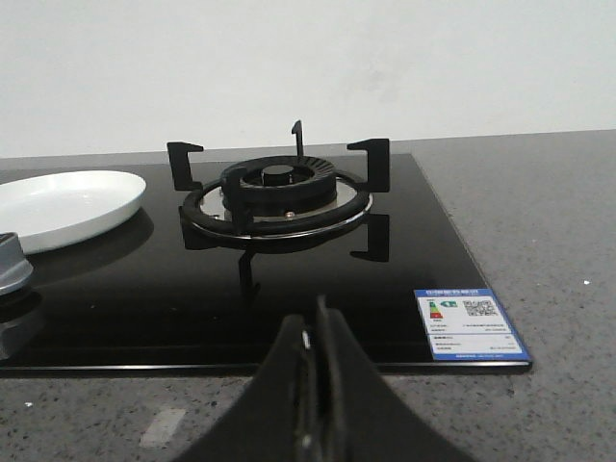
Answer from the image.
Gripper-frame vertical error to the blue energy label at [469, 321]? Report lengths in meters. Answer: down 0.069
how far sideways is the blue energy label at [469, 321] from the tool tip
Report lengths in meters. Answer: right 0.085
